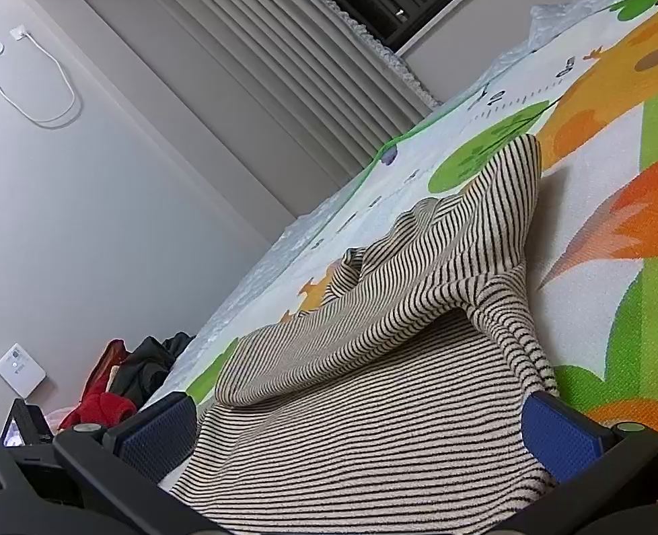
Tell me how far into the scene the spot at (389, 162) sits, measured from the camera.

The depth is 39.5 in.

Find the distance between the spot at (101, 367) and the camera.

The depth is 60.6 in.

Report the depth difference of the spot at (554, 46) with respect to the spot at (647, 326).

The spot at (554, 46) is farther by 17.0 in.

